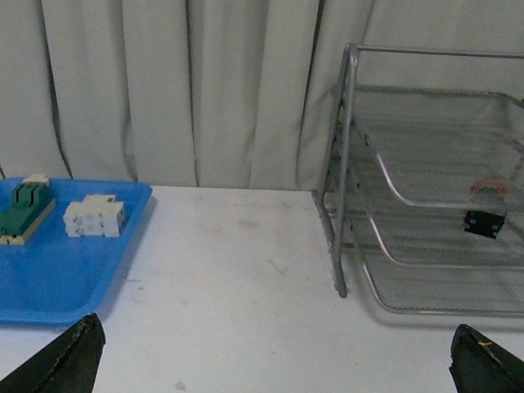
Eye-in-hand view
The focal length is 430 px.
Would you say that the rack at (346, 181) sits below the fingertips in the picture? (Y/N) N
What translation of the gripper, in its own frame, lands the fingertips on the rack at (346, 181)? right 13.1 cm, down 14.0 cm, forward 40.0 cm
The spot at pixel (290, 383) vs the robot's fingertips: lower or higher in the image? lower
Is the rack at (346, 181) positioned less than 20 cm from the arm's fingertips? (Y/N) N
